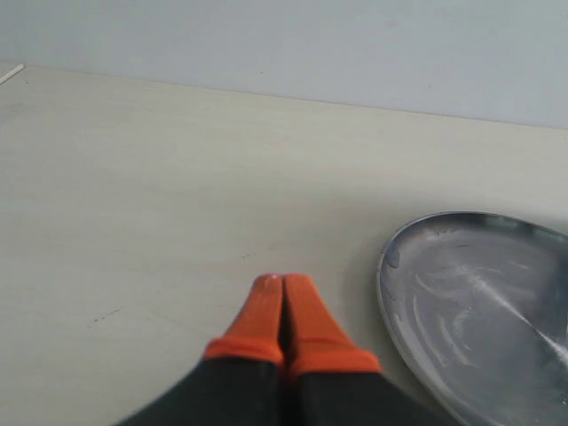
(1) How far from the plate at <479, 311> is the point at <233, 248>? In centimeters, please.
Solution: 20.4
(2) How far from the point at <197, 248> is the point at <304, 83>? In centimeters, please.
Solution: 36.4
(3) How far from the point at <394, 50> is the point at <256, 161>? In centimeters, please.
Solution: 27.7
